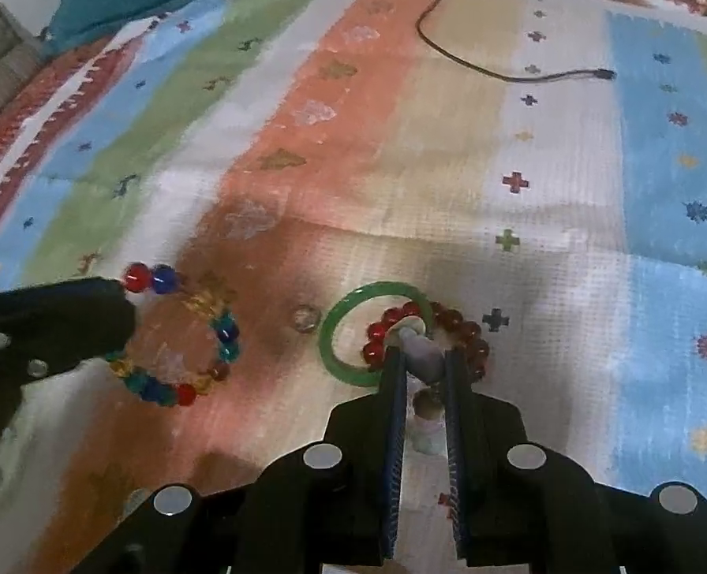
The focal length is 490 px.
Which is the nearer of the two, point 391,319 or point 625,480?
point 625,480

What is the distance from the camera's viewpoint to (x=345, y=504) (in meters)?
0.07

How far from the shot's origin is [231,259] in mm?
341

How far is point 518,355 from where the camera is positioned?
267 millimetres

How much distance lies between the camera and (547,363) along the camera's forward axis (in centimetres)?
25.9

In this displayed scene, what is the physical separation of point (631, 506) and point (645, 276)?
25.0cm

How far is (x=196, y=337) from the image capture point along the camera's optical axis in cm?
30.5

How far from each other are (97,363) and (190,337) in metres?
0.08

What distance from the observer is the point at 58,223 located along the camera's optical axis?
40.5cm

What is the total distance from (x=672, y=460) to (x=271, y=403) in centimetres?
22.9

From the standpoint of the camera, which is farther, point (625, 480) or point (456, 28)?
point (456, 28)

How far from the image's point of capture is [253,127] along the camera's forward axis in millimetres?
421

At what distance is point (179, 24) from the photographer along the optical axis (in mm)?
568

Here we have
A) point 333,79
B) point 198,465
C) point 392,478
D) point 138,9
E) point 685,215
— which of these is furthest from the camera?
point 138,9

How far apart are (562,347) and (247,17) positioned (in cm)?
55.6

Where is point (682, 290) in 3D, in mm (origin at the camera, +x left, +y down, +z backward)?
(-206, 6, -257)

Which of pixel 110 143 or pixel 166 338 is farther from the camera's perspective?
pixel 110 143

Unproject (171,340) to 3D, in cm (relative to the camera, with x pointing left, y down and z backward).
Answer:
(12.1, 3.6, -30.6)

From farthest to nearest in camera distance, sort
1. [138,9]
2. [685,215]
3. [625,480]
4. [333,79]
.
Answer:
[138,9] → [333,79] → [685,215] → [625,480]

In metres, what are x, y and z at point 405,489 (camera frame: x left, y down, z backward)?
(-0.024, 0.107, -0.239)

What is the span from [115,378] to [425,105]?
331 millimetres

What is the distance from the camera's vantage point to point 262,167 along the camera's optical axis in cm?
38.8

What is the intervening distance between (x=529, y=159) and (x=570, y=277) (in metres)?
0.11
